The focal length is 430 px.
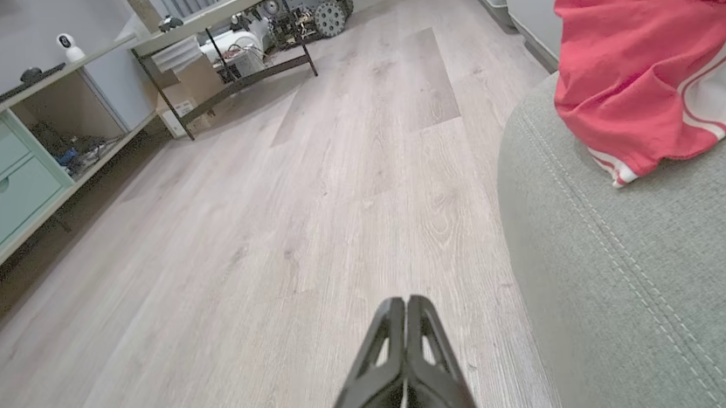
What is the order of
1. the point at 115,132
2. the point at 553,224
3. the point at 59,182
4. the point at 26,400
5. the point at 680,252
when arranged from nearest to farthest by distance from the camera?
the point at 680,252, the point at 553,224, the point at 26,400, the point at 59,182, the point at 115,132

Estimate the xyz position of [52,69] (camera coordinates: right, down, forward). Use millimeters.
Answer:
(-1446, -625, 2206)

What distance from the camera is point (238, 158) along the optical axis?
5.979ft

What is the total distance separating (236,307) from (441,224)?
0.494 m

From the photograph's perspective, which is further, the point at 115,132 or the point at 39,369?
the point at 115,132

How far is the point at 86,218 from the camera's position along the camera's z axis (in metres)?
2.006

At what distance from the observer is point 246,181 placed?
1595 mm

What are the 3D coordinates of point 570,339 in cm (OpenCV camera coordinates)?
(14.2, 9.3, 28.2)

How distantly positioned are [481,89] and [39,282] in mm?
1685

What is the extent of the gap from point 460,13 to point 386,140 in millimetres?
1249

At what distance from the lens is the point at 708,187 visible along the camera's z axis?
9.93 inches

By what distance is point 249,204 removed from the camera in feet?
4.661

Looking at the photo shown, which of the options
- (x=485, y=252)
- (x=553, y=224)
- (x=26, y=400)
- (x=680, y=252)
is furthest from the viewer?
(x=26, y=400)

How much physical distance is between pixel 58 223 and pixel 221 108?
39.86 inches

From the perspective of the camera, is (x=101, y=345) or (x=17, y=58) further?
(x=17, y=58)

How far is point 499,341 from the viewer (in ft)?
2.104

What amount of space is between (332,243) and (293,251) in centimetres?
10.8

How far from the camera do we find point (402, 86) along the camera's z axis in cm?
174.8

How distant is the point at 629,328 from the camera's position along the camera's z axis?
9.16 inches

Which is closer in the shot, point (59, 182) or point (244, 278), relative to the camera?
point (244, 278)

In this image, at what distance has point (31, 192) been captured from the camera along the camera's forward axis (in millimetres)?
1628

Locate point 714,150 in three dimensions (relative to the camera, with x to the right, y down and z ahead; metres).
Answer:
(0.230, -0.036, 0.268)

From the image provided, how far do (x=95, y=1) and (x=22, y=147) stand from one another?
61.90 inches
